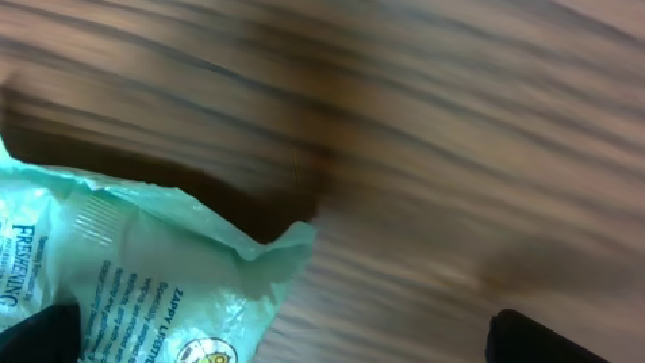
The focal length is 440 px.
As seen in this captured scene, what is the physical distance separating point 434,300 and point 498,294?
0.016 m

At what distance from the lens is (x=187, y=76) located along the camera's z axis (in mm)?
94

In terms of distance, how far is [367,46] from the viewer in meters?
0.094

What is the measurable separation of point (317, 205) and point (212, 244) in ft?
0.087

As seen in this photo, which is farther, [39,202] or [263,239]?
[263,239]

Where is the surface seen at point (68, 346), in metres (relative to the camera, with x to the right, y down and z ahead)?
(-0.053, 0.034, 0.087)

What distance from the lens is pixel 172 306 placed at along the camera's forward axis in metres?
0.087

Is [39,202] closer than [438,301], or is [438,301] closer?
[39,202]

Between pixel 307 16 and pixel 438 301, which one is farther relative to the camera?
pixel 438 301

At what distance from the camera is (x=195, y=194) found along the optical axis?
0.102m

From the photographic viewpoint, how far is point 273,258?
0.309ft

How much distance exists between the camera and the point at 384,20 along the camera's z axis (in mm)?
93

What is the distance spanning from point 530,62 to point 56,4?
102mm

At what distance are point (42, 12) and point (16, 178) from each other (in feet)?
0.118

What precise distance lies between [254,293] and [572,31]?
86 mm

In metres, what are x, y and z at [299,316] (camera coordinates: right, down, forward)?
(-0.006, 0.034, 0.112)

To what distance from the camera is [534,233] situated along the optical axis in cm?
10.8

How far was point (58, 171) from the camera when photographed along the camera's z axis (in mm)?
88

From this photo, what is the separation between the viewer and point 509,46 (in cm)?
9.5

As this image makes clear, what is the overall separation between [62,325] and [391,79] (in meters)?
0.085

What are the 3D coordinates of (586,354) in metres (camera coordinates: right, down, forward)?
(0.042, 0.028, 0.075)
